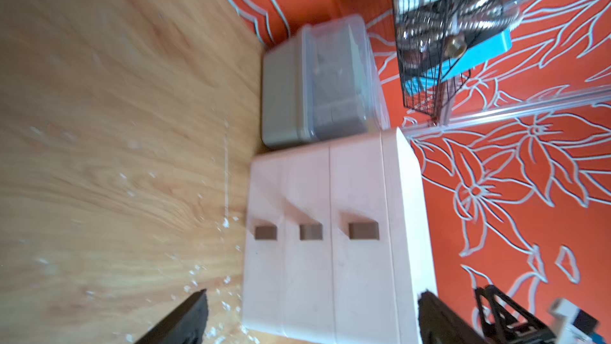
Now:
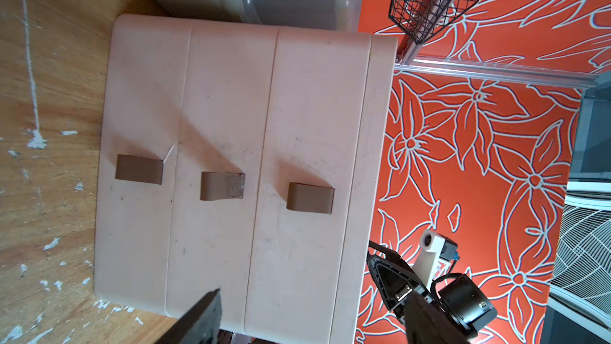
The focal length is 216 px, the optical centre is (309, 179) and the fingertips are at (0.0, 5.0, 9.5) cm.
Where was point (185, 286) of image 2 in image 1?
[294, 306]
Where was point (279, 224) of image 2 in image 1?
[347, 252]
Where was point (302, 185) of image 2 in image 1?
[357, 223]
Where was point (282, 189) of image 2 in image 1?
[345, 228]
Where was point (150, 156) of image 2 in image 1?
[270, 225]
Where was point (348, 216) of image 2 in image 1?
[391, 239]
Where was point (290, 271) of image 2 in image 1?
[360, 285]
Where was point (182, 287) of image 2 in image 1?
[292, 308]
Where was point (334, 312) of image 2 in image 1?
[398, 315]
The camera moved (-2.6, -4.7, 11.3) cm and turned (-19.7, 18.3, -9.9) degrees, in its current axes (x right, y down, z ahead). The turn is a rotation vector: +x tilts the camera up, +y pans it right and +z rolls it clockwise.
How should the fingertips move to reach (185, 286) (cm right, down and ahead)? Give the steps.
In image 1: (294, 306)
Lens distortion: small
With the camera's turn undone = (294, 306) rotated by (19.7, -18.3, 9.9) degrees = (212, 216)
Shift in y = 216 − 286 = -70 px
Pixels from centre = 216 − 179 = 37 px
Depth = (focal length × move down − pixels from centre × move ahead) ÷ shift = (216 × (-4.7) − 37 × 11.3) ÷ (-70) = (-1015.2 − 418.1) ÷ (-70) = -1433.3 ÷ (-70) = 20.5 cm
Right of the camera ≈ -11.7 cm
Down from the camera ≈ 9.5 cm
Offset = (right, down, depth) − fingertips = (-11.7, 9.5, 20.5) − (0.0, 5.0, 9.5) = (-11.7, 4.5, 11.0) cm
Between the fingers? no
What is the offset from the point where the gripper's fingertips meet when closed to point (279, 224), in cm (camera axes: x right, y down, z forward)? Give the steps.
In image 1: (347, 252)
Lens distortion: small, but non-square pixels can throw off triangulation
Depth by eye ≈ 17.8 cm
Right of the camera ≈ -2.5 cm
Down from the camera ≈ 3.5 cm
Offset = (right, down, depth) − fingertips = (-2.5, 3.5, 17.8) − (0.0, 5.0, 9.5) = (-2.5, -1.5, 8.3) cm
Between the fingers? no
